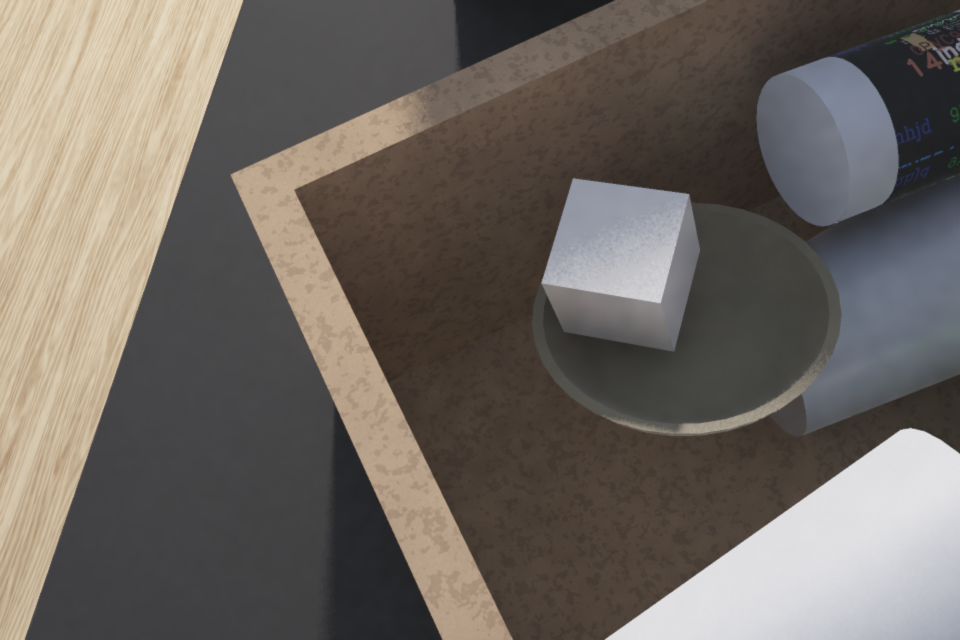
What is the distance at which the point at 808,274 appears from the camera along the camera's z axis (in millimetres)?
337

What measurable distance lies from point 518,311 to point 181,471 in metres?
0.126

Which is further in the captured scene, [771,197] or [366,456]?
[771,197]

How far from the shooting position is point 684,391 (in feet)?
1.097

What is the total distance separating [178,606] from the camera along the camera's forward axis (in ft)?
1.295

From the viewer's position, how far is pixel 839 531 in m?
0.258

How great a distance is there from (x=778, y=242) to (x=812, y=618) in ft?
0.421

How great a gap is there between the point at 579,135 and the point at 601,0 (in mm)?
159

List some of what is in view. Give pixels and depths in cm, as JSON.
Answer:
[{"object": "cube", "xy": [623, 263], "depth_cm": 31.3}]

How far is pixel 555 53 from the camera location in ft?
1.077

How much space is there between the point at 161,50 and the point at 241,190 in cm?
107.6

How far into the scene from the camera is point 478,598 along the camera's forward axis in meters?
0.261

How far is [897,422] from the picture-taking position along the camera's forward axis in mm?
390

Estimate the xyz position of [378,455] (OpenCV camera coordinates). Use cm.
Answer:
(-2.3, 3.1, 27.9)

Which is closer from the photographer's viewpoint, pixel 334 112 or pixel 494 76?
pixel 494 76

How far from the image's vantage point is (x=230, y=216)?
465mm

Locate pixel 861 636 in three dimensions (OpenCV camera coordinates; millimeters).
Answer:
(75, 62, 243)

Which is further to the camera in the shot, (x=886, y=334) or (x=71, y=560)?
(x=71, y=560)
